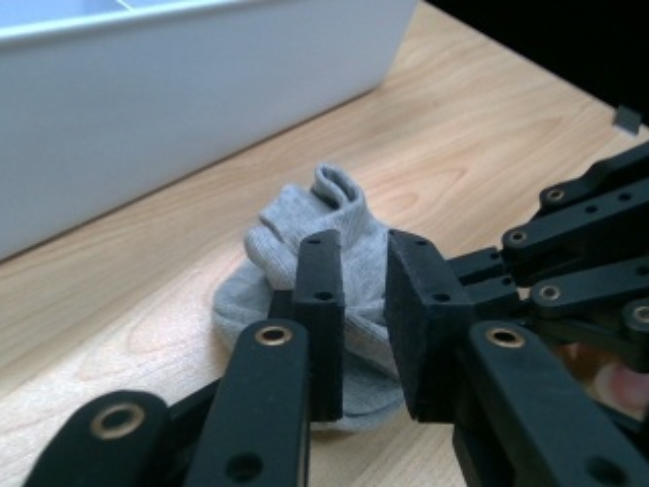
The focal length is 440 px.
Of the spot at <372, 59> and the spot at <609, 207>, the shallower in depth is the spot at <609, 207>.
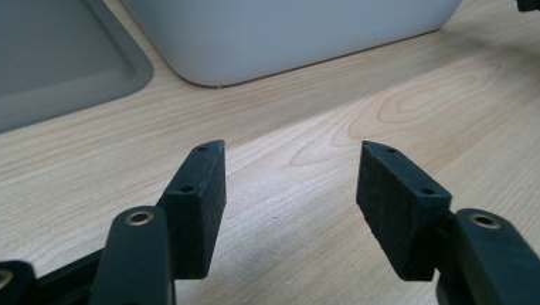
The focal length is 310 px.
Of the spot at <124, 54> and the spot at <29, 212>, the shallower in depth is the spot at <29, 212>.
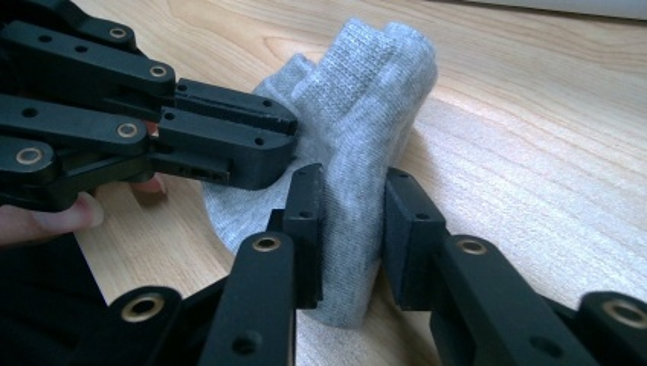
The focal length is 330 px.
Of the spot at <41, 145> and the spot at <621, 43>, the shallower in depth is the spot at <41, 145>.
